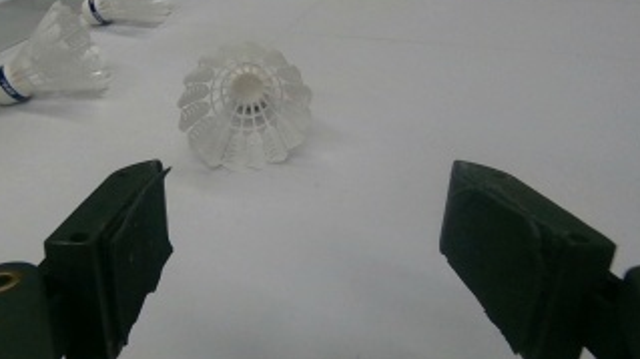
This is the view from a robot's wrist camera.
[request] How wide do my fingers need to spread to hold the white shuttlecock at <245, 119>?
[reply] 61 millimeters.
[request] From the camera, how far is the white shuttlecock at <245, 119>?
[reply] 222 millimeters.
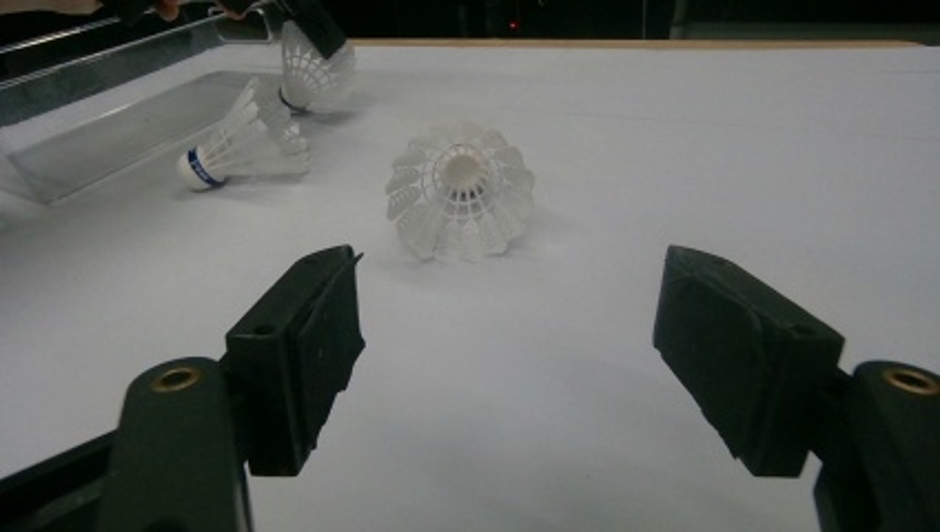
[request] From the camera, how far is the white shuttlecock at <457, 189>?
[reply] 224 millimeters.
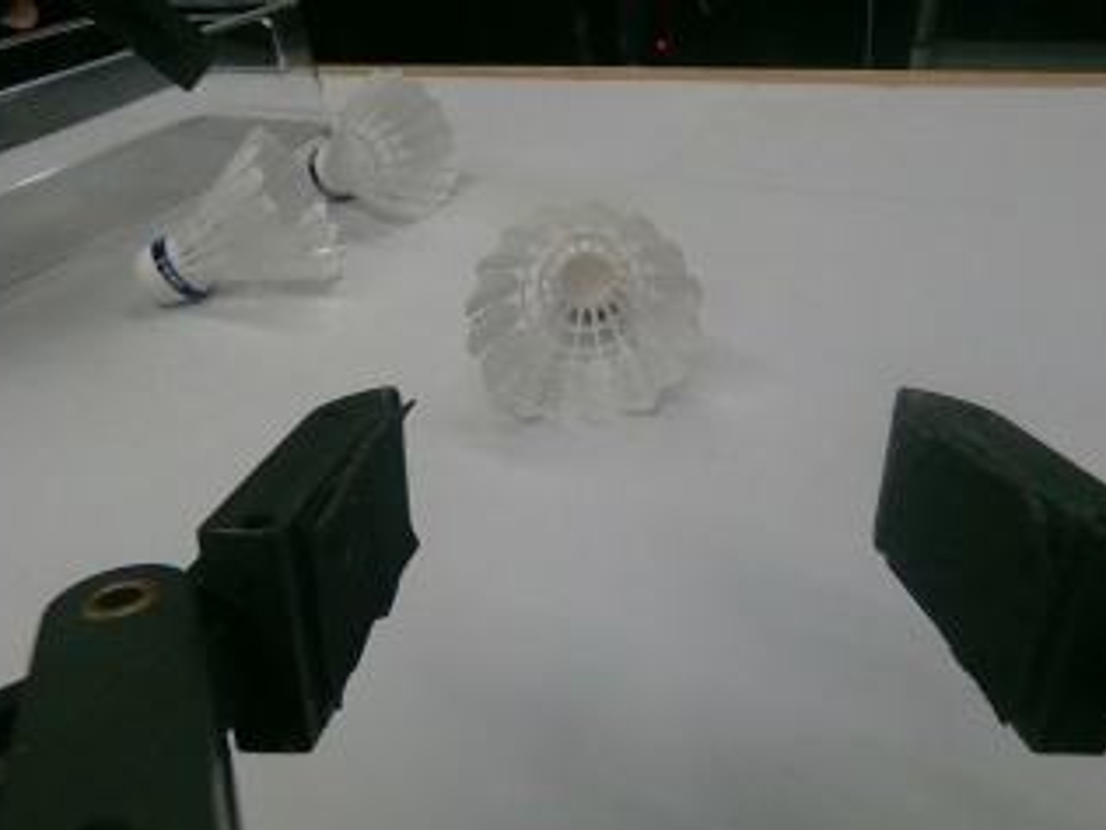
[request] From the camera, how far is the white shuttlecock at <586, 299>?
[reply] 222 millimeters.
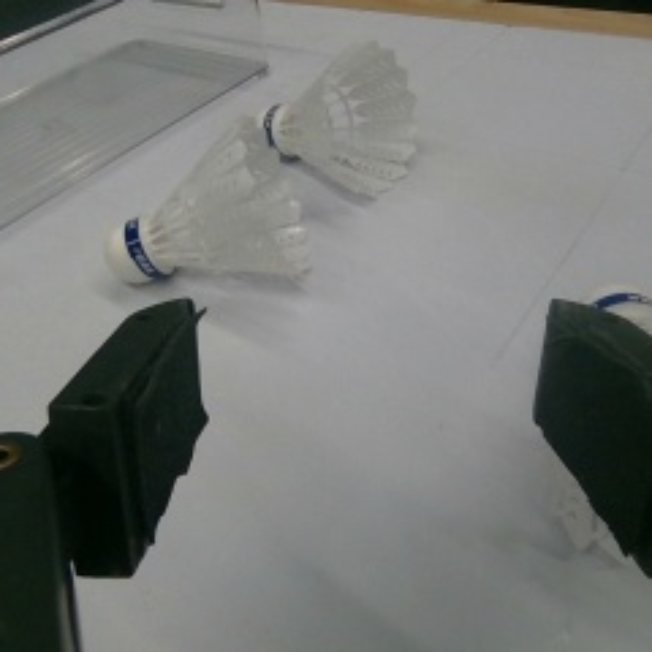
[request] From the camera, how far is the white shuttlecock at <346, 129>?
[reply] 275 millimeters.
